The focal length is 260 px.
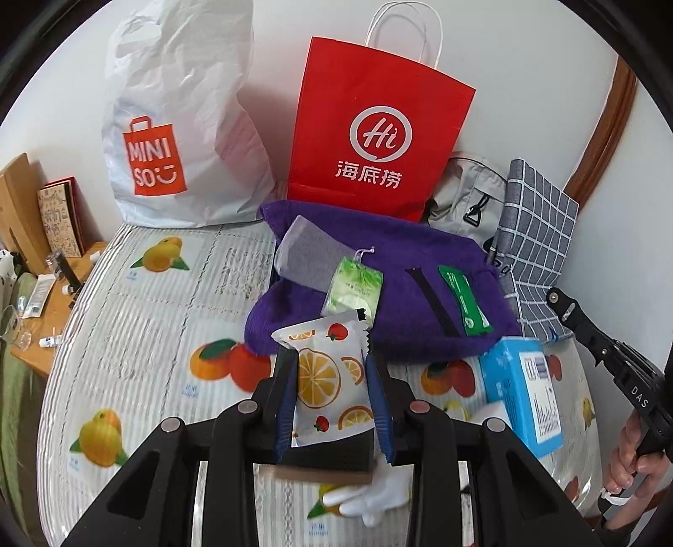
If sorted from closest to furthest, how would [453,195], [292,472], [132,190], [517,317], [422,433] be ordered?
[422,433] < [292,472] < [132,190] < [517,317] < [453,195]

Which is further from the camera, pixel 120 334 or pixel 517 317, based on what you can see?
pixel 517 317

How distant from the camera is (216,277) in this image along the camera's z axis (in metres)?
0.289

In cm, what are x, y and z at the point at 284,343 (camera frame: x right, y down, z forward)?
(-2.4, 2.6, 12.8)

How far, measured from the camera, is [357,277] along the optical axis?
28.7 cm

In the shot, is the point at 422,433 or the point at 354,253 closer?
the point at 422,433

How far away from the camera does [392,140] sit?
29.9cm

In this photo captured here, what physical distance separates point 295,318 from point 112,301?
0.766 ft

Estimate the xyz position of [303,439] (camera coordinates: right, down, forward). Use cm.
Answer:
(-1.3, 6.9, 10.7)

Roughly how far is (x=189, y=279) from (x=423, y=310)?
0.297 meters

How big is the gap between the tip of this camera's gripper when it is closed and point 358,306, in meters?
0.138

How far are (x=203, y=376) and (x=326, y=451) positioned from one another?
0.459 feet

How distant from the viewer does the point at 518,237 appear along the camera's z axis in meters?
0.343

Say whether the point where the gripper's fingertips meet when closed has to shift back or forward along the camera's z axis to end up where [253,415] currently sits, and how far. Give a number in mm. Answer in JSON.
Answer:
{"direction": "back", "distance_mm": 61}

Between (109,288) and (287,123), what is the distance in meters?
0.365

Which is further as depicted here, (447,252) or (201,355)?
(447,252)

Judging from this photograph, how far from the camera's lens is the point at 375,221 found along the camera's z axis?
37.4 cm

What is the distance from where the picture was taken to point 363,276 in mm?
296

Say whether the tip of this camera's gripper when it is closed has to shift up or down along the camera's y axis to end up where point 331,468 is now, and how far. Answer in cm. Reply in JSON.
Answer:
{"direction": "down", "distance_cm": 8.2}

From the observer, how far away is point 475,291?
36.5 cm

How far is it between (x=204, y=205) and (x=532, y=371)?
0.457 meters

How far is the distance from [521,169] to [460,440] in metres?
0.435

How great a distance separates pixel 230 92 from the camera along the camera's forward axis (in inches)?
7.31

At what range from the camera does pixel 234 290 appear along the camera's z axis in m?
0.284

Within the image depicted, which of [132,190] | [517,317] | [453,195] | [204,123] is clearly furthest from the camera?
[453,195]

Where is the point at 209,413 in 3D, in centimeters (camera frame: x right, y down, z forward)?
(-11.2, 11.1, 19.8)

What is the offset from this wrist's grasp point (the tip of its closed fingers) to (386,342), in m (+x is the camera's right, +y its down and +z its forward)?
(0.053, 0.014, 0.115)
